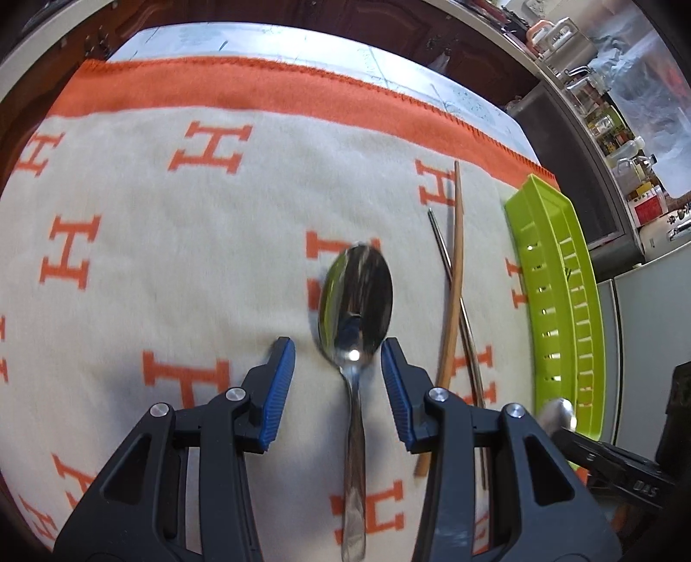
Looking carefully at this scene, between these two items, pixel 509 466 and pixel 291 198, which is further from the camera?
pixel 291 198

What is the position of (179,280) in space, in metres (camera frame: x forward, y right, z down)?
(0.112, -0.077, 0.004)

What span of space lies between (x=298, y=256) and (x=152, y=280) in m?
0.077

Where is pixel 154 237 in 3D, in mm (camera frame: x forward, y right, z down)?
(112, -95, -18)

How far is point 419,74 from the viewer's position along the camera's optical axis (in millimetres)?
271

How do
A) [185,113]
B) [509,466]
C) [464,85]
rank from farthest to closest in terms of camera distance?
[464,85] → [185,113] → [509,466]

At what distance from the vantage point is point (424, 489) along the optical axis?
0.380 ft

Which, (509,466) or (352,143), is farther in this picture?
(352,143)

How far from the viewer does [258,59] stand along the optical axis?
0.176 m

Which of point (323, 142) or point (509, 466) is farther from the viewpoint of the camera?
point (323, 142)

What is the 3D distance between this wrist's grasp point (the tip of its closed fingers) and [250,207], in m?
0.084

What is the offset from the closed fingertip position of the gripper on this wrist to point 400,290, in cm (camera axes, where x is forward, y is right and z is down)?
(1.9, 3.6, -2.4)

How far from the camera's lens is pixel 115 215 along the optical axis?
0.348 feet

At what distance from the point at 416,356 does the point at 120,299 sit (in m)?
0.160

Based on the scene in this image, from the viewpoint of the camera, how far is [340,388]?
122 mm

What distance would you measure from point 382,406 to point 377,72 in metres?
0.313

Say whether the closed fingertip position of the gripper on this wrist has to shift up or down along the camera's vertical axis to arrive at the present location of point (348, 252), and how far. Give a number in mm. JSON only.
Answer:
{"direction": "up", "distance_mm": 44}

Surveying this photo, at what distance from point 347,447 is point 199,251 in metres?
0.123

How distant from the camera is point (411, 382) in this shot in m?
0.087

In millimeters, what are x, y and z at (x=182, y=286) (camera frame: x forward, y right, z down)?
(112, -74, 7)

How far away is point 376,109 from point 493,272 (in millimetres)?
166

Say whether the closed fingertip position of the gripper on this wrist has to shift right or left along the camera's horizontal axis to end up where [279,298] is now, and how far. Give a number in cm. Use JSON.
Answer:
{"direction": "left", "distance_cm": 2.8}

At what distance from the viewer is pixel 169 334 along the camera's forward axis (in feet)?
0.338

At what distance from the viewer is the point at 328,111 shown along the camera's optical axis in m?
0.177

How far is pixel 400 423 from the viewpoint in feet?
0.255

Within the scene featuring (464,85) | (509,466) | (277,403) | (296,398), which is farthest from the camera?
(464,85)

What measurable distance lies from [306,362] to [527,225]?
0.714ft
